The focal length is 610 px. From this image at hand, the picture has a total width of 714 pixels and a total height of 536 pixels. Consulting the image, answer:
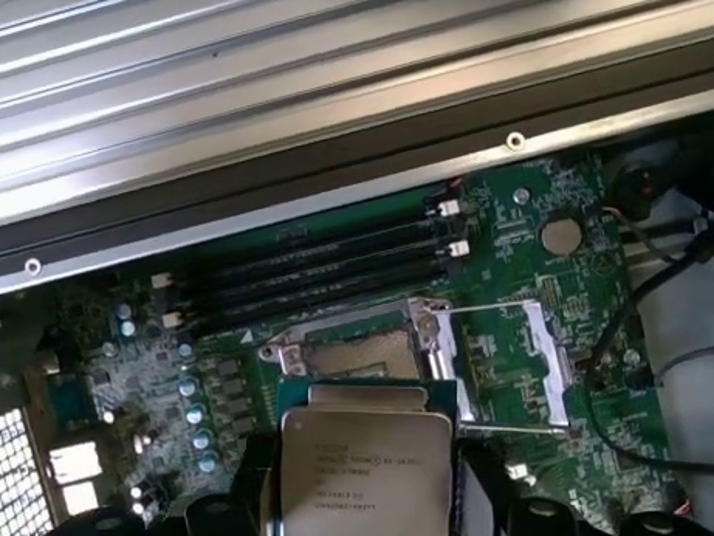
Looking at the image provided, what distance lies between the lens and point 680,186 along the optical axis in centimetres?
33.1

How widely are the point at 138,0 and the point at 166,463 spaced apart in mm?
256

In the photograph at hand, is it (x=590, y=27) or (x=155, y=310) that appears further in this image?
(x=590, y=27)

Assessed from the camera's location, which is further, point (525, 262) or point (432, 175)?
point (525, 262)

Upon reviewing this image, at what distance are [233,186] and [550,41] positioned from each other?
24.4 centimetres

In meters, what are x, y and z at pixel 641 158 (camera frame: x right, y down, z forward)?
(0.151, -0.058, 0.333)

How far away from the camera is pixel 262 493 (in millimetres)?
116

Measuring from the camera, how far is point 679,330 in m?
0.34

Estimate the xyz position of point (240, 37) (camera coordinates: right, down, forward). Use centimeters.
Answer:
(-6.5, -12.8, 33.7)

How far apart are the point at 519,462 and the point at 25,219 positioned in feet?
0.82

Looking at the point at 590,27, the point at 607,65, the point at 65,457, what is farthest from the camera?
the point at 590,27

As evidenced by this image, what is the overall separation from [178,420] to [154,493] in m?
0.04

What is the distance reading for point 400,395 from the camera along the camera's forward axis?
0.14 meters

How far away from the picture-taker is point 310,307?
1.033 ft

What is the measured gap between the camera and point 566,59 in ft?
1.11

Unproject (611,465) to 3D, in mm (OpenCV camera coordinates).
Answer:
(132, 103, 322)

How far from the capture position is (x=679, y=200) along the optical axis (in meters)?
0.34

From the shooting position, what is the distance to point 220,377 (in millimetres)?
317

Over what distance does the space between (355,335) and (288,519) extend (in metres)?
0.18

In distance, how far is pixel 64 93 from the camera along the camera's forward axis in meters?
0.33

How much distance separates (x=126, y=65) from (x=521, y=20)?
219 millimetres

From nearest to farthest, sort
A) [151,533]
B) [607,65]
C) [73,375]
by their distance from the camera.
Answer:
[151,533] → [607,65] → [73,375]

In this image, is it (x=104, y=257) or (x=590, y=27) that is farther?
(x=590, y=27)
